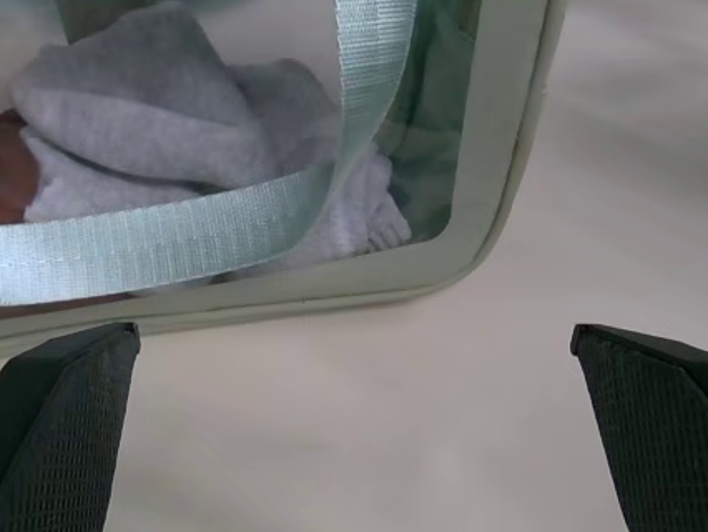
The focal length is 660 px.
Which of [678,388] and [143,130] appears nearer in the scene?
[678,388]

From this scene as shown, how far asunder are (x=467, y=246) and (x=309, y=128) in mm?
69

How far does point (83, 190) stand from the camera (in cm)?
19.4

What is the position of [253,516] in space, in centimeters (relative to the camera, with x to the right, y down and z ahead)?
(-2.9, 7.3, 18.6)

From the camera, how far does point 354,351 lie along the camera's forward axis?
233 millimetres

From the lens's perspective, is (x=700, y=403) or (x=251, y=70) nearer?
(x=700, y=403)

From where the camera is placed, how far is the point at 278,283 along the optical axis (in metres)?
0.232

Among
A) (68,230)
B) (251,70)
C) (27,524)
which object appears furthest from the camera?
(251,70)

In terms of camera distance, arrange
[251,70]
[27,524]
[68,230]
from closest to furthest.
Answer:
[27,524] → [68,230] → [251,70]

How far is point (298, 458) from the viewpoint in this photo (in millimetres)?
202

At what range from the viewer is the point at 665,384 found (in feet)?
0.265

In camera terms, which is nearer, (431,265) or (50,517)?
(50,517)

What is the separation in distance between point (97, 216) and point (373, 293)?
0.101 metres

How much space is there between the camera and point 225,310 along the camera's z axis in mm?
233

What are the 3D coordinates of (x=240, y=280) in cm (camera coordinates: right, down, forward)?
(-4.0, 0.5, 22.8)

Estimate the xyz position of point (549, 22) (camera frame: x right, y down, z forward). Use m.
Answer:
(0.053, -0.067, 0.186)

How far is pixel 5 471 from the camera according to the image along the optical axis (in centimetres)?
5.8

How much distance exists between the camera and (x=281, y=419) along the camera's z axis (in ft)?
0.694

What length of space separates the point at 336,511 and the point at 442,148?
0.381ft

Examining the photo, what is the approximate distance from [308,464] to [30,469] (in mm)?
147

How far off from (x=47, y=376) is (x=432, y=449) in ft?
0.509

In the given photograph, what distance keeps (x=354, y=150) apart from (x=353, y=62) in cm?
2.4

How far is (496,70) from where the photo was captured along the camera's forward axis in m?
0.192
